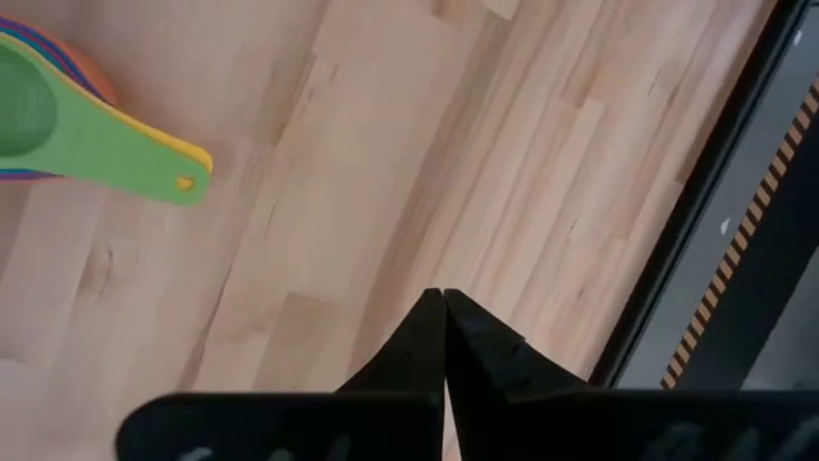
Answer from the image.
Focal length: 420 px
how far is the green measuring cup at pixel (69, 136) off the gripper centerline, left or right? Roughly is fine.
7 in left
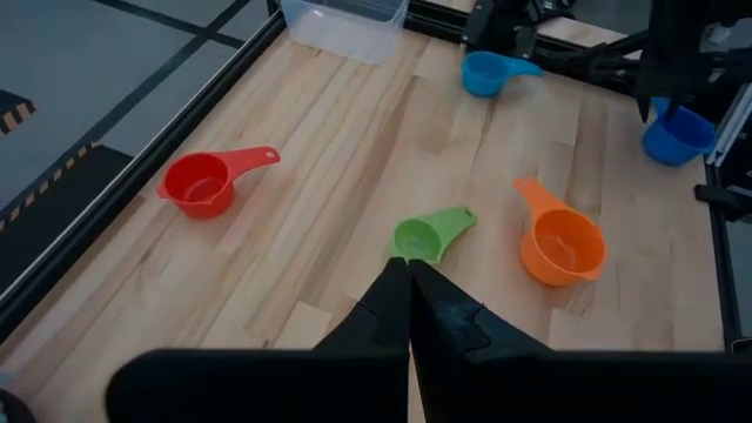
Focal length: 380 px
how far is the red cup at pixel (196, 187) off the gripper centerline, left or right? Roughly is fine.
9 in left
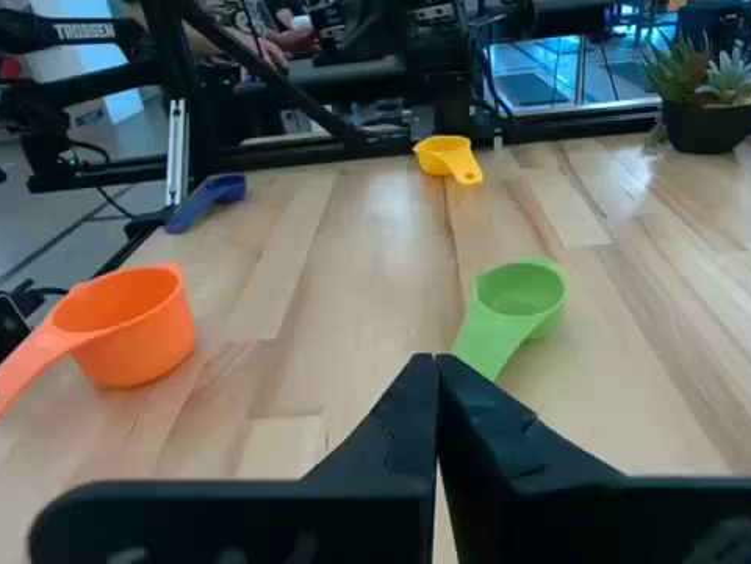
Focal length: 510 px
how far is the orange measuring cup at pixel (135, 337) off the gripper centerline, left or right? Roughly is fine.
7 in left
